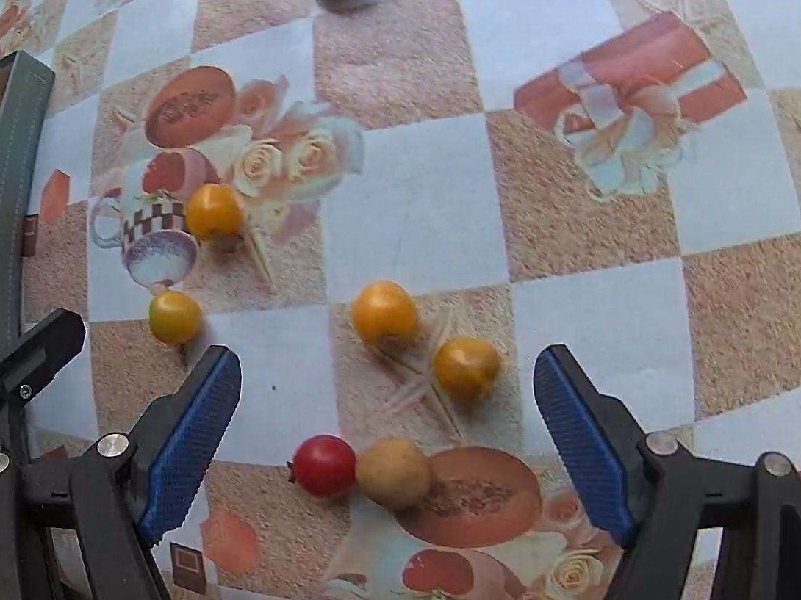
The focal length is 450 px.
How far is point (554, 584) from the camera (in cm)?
12.2
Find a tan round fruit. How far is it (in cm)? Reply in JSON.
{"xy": [394, 476], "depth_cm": 12.9}
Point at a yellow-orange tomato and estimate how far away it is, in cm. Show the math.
Position in the image: (464, 363)
Endpoints: (433, 368), (499, 368)
Apparent size = 499 - 433 = 66 px
Real size: about 2.1 cm
Depth = focal length * real size / apparent size = 450 * 2.1 / 66 = 14.3 cm
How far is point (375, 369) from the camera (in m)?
0.156
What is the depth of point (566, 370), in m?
0.095
